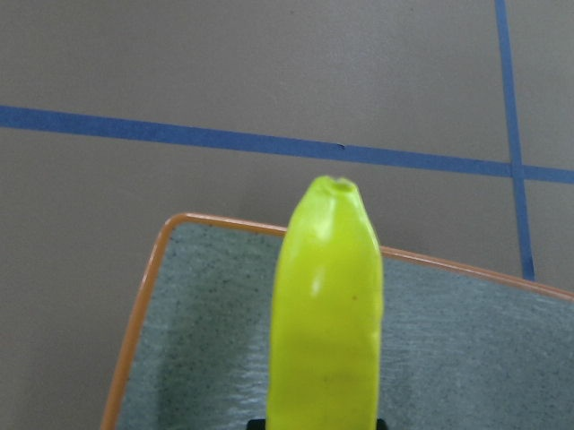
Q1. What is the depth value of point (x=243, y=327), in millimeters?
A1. 161 mm, roughly.

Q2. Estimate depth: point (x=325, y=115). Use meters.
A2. Somewhere near 0.244 m.

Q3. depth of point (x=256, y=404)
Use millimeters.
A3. Somewhere near 165 mm.

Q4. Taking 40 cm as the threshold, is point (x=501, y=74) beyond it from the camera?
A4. Nope

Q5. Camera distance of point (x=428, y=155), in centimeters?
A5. About 26.4 cm.

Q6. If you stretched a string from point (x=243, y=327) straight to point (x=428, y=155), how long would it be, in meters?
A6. Approximately 0.170 m.

